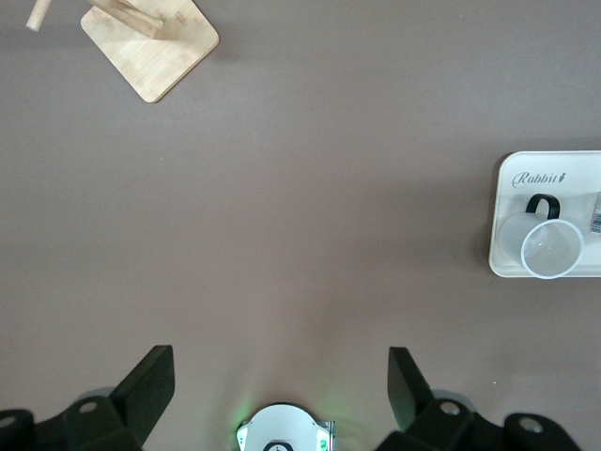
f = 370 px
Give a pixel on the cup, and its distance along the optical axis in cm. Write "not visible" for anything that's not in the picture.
x=553, y=248, 60 centimeters
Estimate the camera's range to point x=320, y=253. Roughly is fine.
66 centimeters from the camera.
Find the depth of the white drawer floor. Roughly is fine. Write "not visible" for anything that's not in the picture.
not visible
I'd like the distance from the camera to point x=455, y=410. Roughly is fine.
That's 10 centimeters.
